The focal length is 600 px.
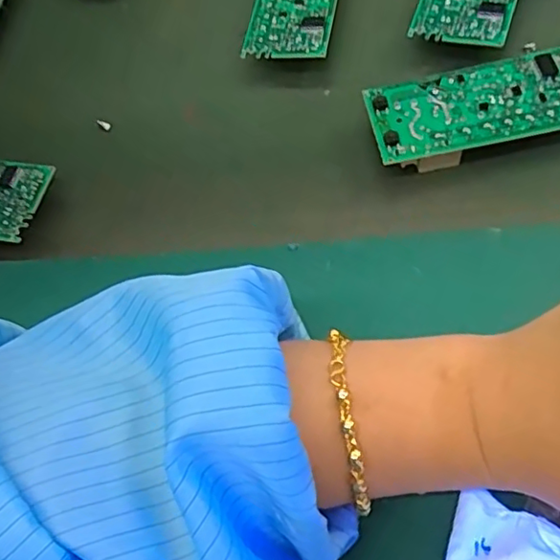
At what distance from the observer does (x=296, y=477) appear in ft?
0.56

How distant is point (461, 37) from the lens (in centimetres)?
31.5

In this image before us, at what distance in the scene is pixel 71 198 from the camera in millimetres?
318

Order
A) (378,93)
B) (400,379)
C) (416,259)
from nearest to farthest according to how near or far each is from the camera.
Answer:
(400,379) → (416,259) → (378,93)

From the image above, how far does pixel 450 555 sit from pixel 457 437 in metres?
0.05

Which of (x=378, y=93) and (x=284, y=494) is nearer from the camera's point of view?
(x=284, y=494)

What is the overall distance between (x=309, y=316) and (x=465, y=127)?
0.396 feet

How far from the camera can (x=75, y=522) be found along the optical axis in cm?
16.9

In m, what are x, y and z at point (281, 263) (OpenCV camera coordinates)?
(0.001, -0.007, 0.262)

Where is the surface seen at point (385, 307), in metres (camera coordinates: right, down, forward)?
(0.044, 0.012, 0.257)

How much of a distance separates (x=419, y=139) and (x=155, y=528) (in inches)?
8.13

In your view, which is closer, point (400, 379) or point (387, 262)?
point (400, 379)

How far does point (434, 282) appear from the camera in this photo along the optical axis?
10.45 inches

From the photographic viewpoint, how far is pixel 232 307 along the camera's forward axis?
0.602 feet

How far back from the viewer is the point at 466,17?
321 mm

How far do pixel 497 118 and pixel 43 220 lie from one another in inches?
9.10

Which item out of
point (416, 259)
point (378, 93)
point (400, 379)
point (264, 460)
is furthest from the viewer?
point (378, 93)

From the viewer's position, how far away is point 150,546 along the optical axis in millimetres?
173

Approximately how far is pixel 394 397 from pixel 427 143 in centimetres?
14.1

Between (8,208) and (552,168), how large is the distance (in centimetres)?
27.2

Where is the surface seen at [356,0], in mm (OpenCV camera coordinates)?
(45, -165, 359)

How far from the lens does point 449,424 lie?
0.19 meters
